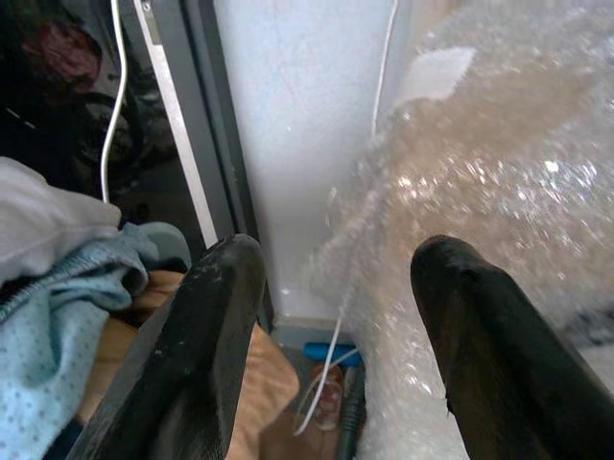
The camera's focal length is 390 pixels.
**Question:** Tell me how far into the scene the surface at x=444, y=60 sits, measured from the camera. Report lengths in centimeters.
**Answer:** Around 17.4cm

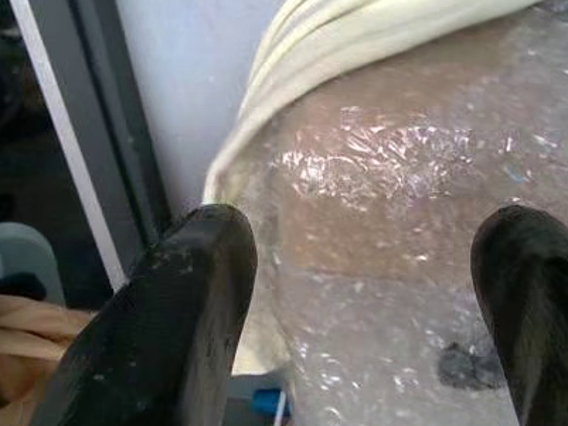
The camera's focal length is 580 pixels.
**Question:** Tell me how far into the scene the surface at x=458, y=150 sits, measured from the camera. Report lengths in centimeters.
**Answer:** Around 15.8cm

